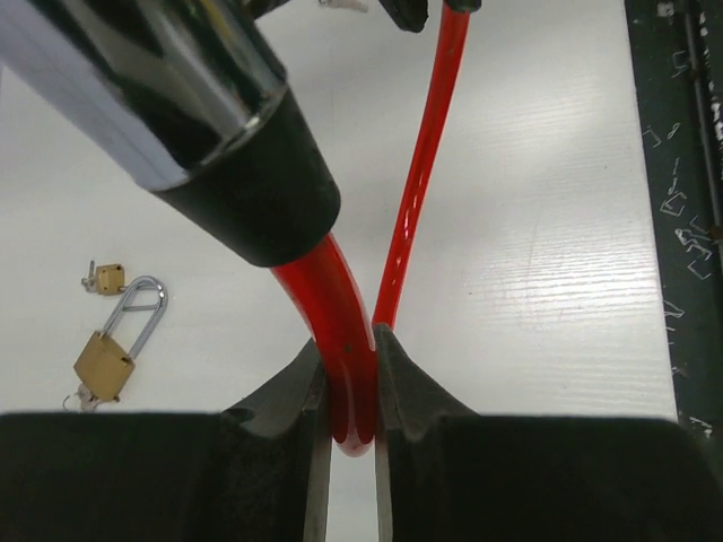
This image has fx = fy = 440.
[request] How far from the camera would you say pixel column 629, row 116 is?
A. 31.7 centimetres
B. 15.9 centimetres
[reply] A. 31.7 centimetres
[request] What is the true 3D distance from pixel column 375, row 92 to pixel column 629, row 116?
A. 39.9 centimetres
B. 28.4 centimetres
C. 20.1 centimetres
D. 56.3 centimetres
[reply] C. 20.1 centimetres
[request] Pixel column 481, row 42 is how far from the camera?
A. 65.7 centimetres
B. 36.0 centimetres
C. 10.8 centimetres
D. 19.7 centimetres
[reply] B. 36.0 centimetres
[request] Pixel column 328, row 101: less than 90 centimetres from camera?
A. No
B. Yes
[reply] B. Yes
[request] So how far is pixel column 682, row 120 from pixel column 654, row 57?
A. 5.5 centimetres
B. 3.1 centimetres
[reply] A. 5.5 centimetres
[request] Of pixel column 401, row 521 and pixel column 375, row 92, which one is farther from the camera?
A. pixel column 375, row 92
B. pixel column 401, row 521
[reply] A. pixel column 375, row 92
[request] depth of pixel column 654, row 57
A. 32.9 centimetres
B. 58.9 centimetres
[reply] A. 32.9 centimetres
